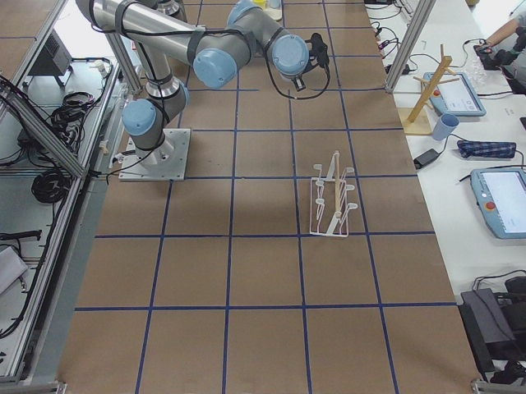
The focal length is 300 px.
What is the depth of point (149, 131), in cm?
104.8
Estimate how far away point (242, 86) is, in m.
1.436
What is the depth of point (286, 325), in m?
0.917
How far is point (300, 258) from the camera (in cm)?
102.4
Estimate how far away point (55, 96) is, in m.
2.313
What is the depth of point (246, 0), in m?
0.648
